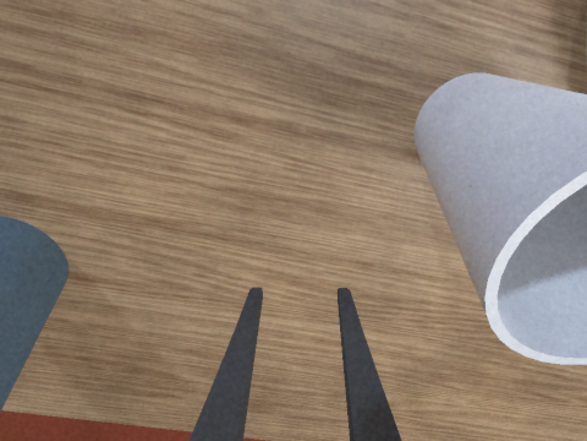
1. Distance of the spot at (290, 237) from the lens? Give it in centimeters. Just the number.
21.2
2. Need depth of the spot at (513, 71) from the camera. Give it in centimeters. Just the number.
16.3
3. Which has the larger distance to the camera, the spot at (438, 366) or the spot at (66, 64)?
spot at (438, 366)
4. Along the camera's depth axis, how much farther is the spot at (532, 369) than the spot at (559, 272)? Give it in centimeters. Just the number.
15.0
